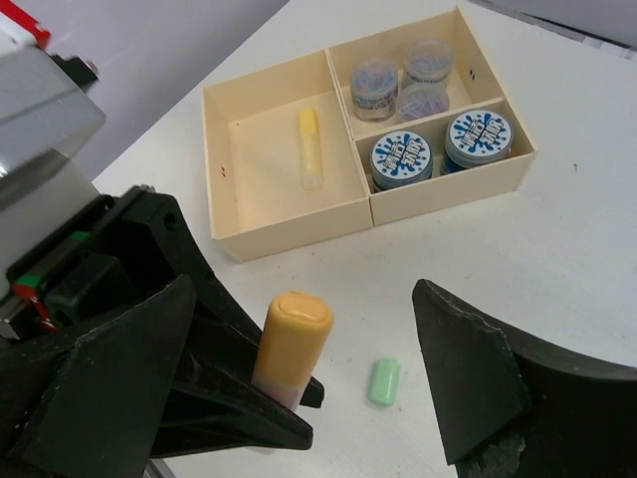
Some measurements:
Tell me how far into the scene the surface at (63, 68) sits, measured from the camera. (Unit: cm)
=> About 10.7 cm.
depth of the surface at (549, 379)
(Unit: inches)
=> Approximately 2.5 in.
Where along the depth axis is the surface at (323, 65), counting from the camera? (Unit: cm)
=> Close to 49.5 cm.
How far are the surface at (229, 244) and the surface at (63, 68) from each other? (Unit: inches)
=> Best guess: 12.4 in.
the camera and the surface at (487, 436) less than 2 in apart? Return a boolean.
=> false
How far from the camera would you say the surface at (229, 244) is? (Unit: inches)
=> The depth is 16.4 in.
